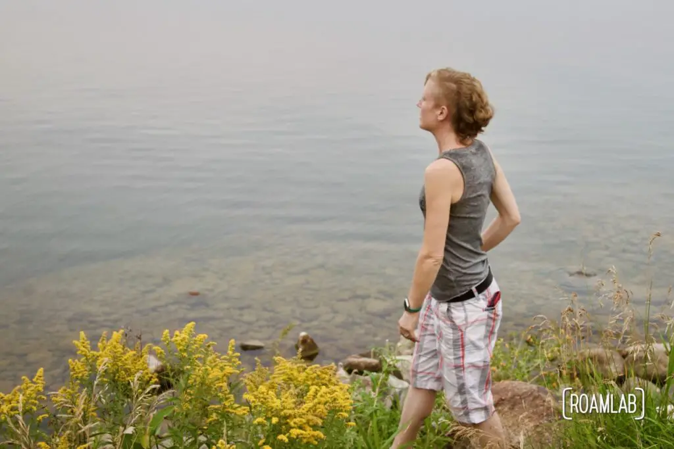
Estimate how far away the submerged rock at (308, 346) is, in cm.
821.1
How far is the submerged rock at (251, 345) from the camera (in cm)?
832.0
